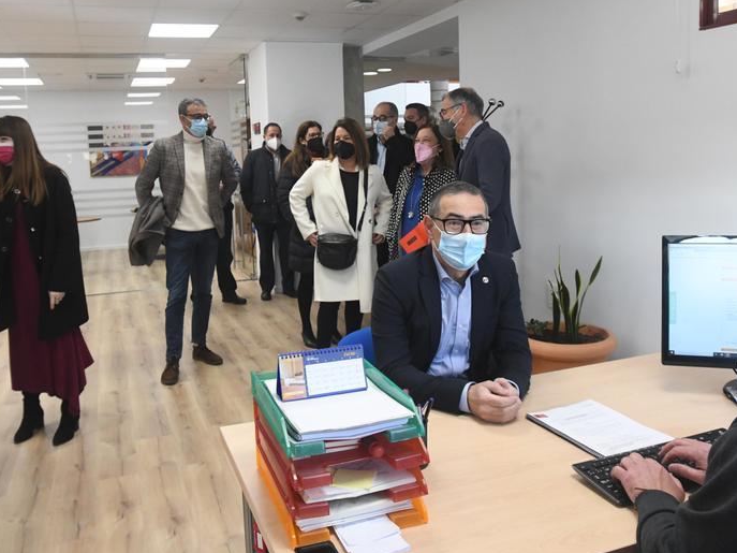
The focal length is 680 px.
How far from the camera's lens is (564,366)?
12.0ft

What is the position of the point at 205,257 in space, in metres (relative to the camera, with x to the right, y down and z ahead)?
(-1.05, -0.12, 4.30)

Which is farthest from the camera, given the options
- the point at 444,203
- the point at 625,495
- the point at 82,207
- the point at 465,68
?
the point at 82,207

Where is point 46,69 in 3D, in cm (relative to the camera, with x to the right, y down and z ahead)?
(-363, -233, 748)

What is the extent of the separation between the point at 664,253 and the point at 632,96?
81.3 inches

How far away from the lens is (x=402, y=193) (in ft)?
14.1

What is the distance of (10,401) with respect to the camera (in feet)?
13.3

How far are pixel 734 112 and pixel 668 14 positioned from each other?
2.20ft

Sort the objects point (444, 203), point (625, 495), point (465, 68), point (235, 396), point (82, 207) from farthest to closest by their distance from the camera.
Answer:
point (82, 207) → point (465, 68) → point (235, 396) → point (444, 203) → point (625, 495)

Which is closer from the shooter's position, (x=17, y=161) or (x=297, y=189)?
(x=17, y=161)

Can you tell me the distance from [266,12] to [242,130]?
296 cm

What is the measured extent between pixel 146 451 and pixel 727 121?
3.20 m

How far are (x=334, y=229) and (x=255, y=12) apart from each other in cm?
231

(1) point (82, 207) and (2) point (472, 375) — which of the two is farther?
(1) point (82, 207)

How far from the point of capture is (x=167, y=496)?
289 cm

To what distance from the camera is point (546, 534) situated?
4.15 feet

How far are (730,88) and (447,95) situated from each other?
1.47m

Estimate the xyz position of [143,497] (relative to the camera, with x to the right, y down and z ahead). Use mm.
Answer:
(-964, 943, 2880)

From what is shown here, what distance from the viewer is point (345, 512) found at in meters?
1.28

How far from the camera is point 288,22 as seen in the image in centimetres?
593

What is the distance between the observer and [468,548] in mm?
1223

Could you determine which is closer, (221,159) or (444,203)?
(444,203)

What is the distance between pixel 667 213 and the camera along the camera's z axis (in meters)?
3.61
